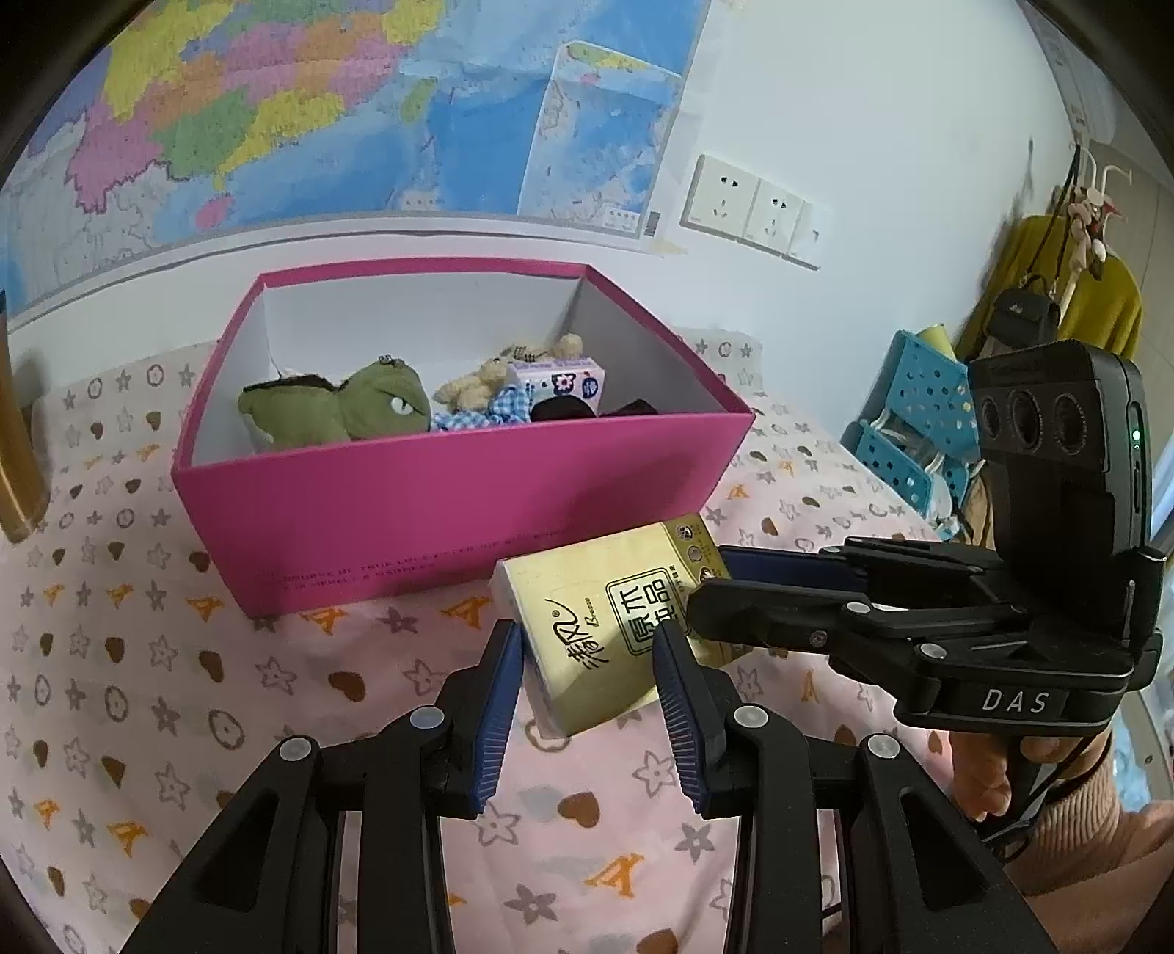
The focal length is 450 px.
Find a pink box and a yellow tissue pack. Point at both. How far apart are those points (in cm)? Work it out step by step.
Pink box: pixel (456, 514), depth ≈ 20.2 cm
Yellow tissue pack: pixel (588, 624), depth ≈ 12.4 cm
Difference across the image ≈ 6.8 cm
Depth difference = 20.2 - 12.4 = 7.8 cm
Straight-line distance = sqrt(difference across the image^2 + depth difference^2) = sqrt(6.8^2 + 7.8^2) = 10.3 cm
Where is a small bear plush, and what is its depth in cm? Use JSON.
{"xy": [478, 382], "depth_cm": 34.3}
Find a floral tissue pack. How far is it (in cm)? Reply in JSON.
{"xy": [562, 379], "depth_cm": 32.0}
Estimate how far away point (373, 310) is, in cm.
31.9
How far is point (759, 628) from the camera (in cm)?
11.8
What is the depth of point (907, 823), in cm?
4.8
